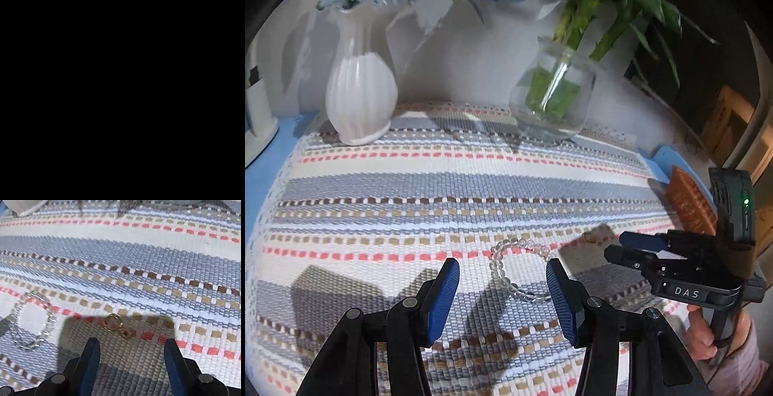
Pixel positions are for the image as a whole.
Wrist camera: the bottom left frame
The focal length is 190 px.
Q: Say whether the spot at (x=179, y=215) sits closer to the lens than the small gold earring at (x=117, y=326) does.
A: No
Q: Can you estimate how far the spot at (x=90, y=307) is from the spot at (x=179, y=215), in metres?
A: 0.153m
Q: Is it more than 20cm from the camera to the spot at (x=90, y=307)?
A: No
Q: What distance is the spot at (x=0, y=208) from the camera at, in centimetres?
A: 39.4cm
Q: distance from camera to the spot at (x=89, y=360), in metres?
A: 0.097m
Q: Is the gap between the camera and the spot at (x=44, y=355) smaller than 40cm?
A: Yes
